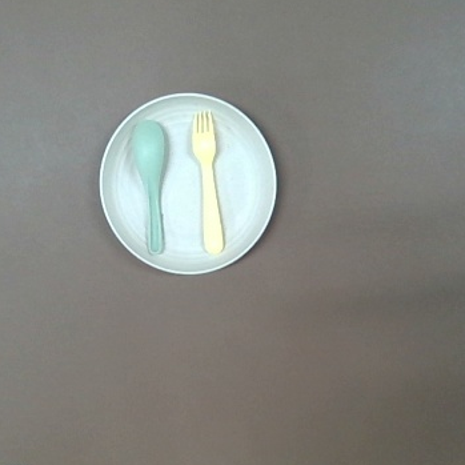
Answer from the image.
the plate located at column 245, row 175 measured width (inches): 7.9
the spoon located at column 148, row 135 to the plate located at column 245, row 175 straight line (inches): 4.6
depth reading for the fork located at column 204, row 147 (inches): 22.8
